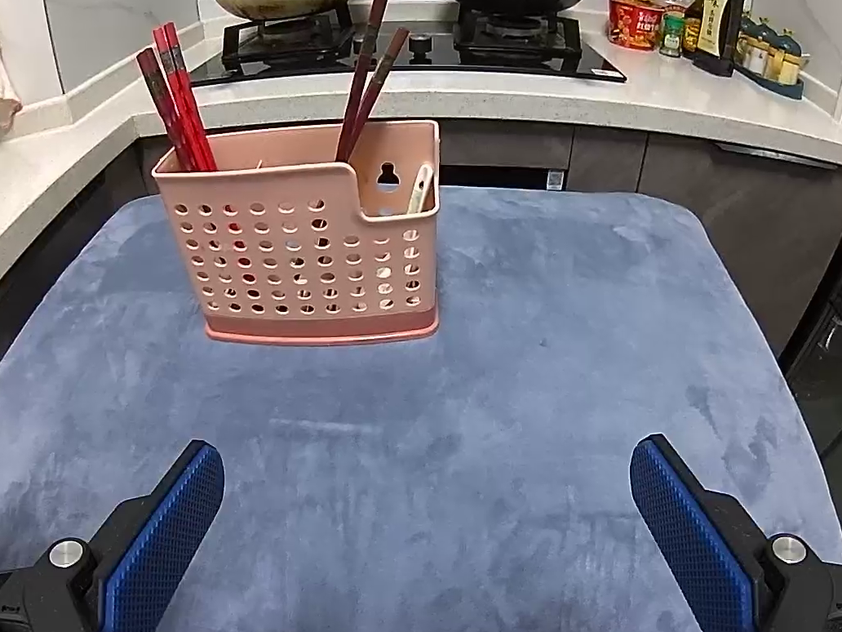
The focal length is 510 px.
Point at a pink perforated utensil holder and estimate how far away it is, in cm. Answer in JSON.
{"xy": [300, 247], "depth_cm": 31.7}
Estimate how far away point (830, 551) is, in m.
0.224
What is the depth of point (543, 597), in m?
0.234
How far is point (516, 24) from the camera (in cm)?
83.1
